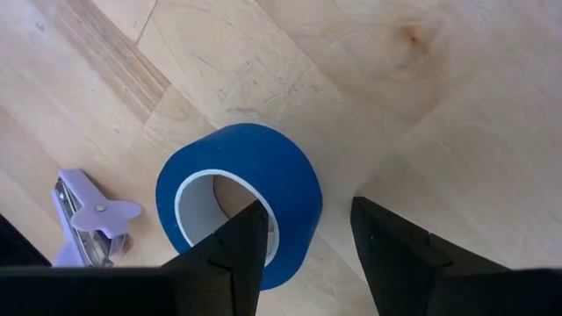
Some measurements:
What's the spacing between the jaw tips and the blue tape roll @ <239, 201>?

31 mm.

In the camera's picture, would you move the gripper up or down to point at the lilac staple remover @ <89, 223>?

Down.

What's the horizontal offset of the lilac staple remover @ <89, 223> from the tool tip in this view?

Left by 106 mm.

